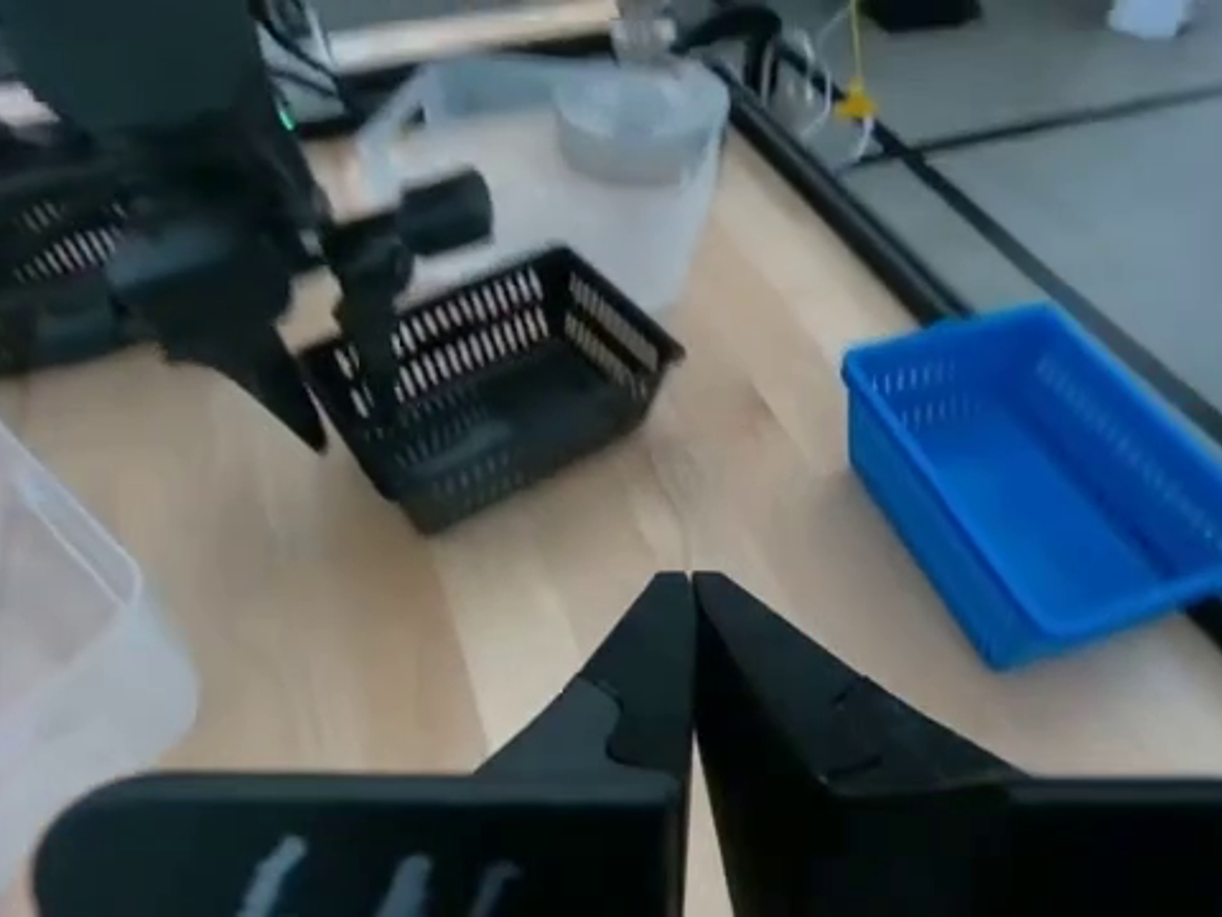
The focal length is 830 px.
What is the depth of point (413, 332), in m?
0.417
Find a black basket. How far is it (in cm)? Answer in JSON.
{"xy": [533, 355], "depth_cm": 45.9}
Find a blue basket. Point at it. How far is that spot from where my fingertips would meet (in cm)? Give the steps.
Where the fingertips would meet: at (686, 603), depth ≈ 10.9 cm
Blue basket: at (1075, 523), depth ≈ 37.3 cm
Ahead = object depth − fingertip depth = 37.3 − 10.9 = 26.4 cm
Right of the fingertips ≈ 20.3 cm
Down from the fingertips ≈ 0.9 cm
Distance = √(ahead² + right² + down²) = √(26.4² + 20.3² + 0.9²) = 33.3 cm
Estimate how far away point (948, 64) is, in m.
2.493
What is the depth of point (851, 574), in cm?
36.8
